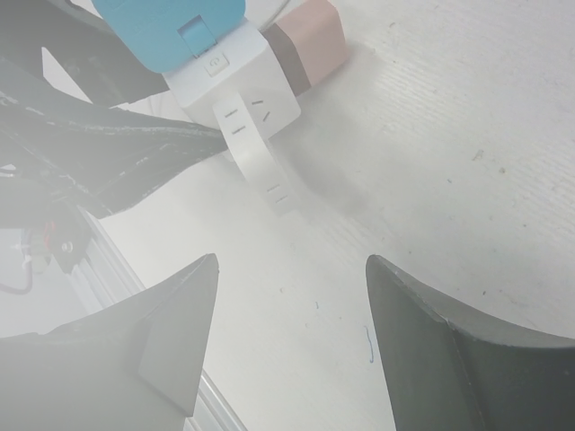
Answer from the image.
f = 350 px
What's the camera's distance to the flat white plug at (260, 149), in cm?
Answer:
17 centimeters
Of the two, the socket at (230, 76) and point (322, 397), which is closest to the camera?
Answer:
the socket at (230, 76)
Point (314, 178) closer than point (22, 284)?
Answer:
yes
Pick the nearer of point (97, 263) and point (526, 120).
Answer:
point (526, 120)
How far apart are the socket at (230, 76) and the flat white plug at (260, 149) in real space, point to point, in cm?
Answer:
5 centimeters
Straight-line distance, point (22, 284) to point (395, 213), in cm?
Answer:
49 centimeters
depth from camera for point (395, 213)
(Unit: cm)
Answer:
22 centimeters
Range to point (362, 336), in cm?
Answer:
23 centimeters
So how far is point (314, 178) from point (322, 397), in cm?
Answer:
16 centimeters
